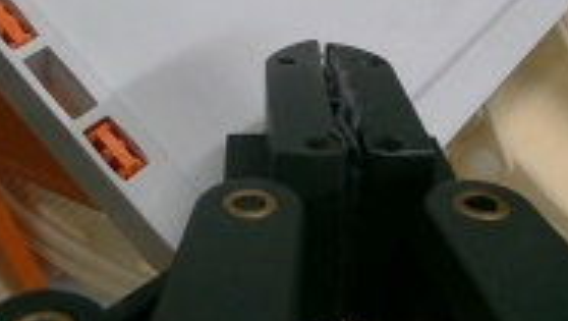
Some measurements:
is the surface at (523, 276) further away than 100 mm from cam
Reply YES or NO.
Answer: NO
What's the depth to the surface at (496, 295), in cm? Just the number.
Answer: 6.3
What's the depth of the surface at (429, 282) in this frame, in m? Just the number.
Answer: 0.081
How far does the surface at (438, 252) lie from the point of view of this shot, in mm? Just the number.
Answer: 73
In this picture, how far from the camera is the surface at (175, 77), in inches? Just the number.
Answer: 4.3
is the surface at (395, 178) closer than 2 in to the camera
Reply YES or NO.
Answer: NO
